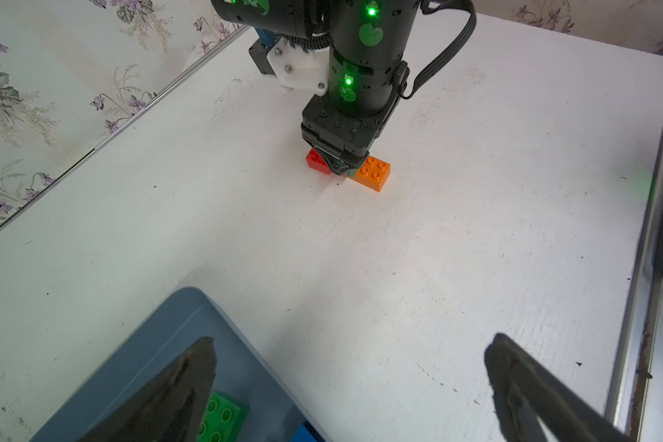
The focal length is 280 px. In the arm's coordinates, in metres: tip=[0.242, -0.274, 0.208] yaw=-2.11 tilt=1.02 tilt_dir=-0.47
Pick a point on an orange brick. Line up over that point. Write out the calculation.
Orange brick: at (373, 174)
Spot straight below the gripper: (376, 364)
Offset right in the picture ≈ 0.005 m
Offset up in the picture ≈ 0.191 m
Picture right, in the arm's axes = (cos(yaw), sin(yaw)) = (cos(-2.11), sin(-2.11)) = (-0.513, -0.858)
Picture up, in the arm's axes = (-sin(yaw), cos(yaw)) = (0.858, -0.513)
Move = offset right × picture right + offset up × picture up = 0.005 × (-0.513, -0.858) + 0.191 × (0.858, -0.513) = (0.161, -0.102) m
Goal = tip + move = (0.242, -0.274) + (0.161, -0.102) = (0.403, -0.376) m
Length of the move = √(0.161² + (-0.102)²) = 0.191 m
Lined up to begin with (within 0.02 m)? 0.191 ≥ 0.02, so no
